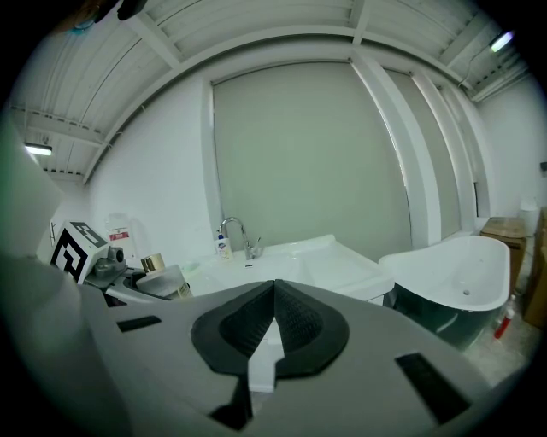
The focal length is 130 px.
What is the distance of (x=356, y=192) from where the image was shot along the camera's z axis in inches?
34.43

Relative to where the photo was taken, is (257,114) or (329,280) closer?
(329,280)

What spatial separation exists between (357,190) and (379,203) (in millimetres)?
223

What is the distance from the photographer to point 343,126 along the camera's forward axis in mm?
864

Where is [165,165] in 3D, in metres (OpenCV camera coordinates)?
(-0.944, -0.451, 0.878)

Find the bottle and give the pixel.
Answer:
(165, 279)

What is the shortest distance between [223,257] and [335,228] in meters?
0.80

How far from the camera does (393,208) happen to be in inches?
33.01

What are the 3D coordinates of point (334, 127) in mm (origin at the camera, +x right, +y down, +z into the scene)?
(491, -732, 873)

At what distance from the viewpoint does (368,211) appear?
0.87m

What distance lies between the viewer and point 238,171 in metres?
0.97

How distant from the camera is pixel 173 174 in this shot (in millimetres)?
866

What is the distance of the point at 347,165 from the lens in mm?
875

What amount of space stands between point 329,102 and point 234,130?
0.87 meters

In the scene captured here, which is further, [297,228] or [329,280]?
[297,228]

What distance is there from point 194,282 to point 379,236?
131.5 cm

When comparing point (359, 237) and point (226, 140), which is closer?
point (359, 237)

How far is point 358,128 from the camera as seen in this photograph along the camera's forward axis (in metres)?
0.85
